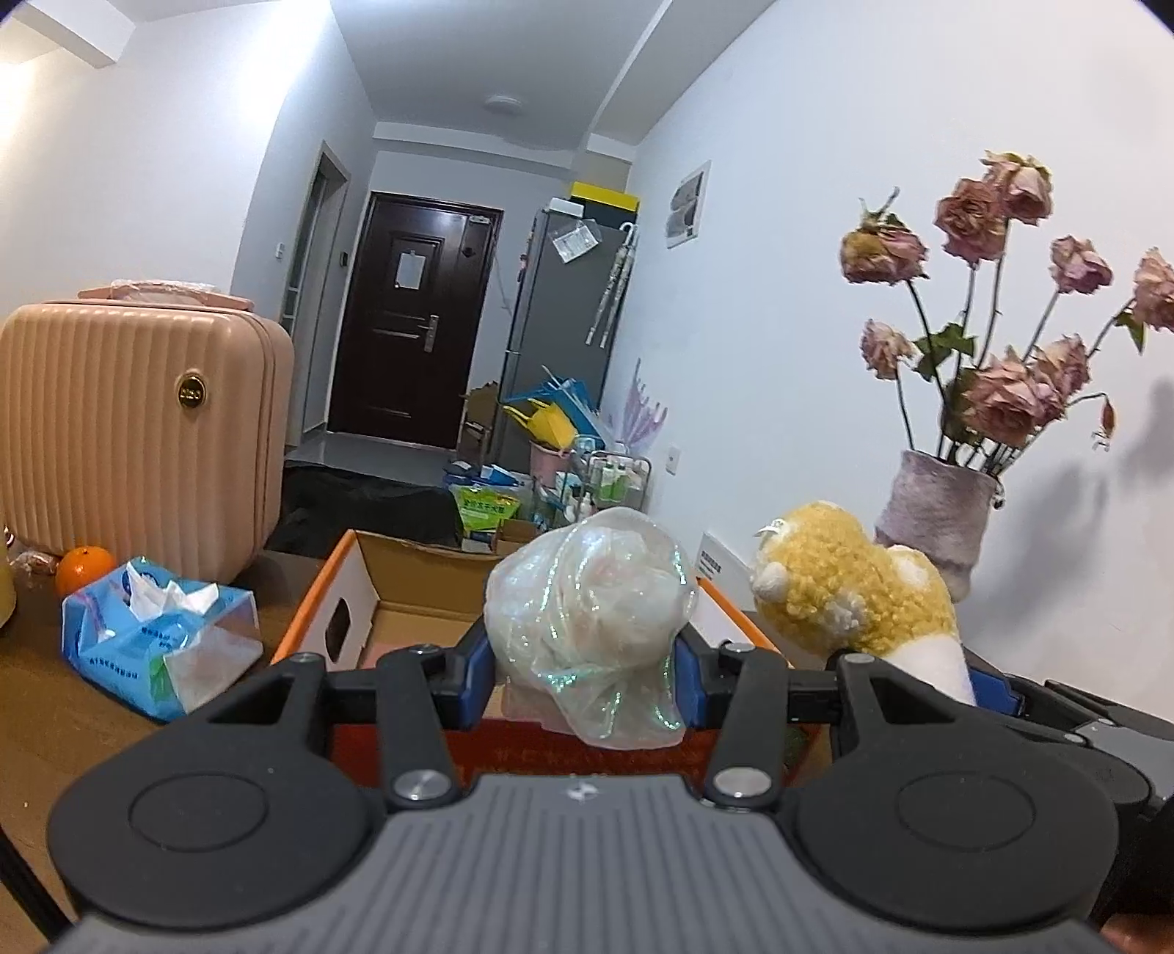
1. What's the z-distance of the pink suitcase from the camera?
[A] 50.4 cm
[B] 32.6 cm
[B] 32.6 cm
2. Of the two, the blue tissue pack and the open red cardboard box, which is closest to the camera?
[A] the open red cardboard box
[B] the blue tissue pack
[B] the blue tissue pack
3. Edge to edge, how wide is the shiny translucent soft ball?
[A] 1.1 cm
[B] 2.2 cm
[C] 4.5 cm
[C] 4.5 cm
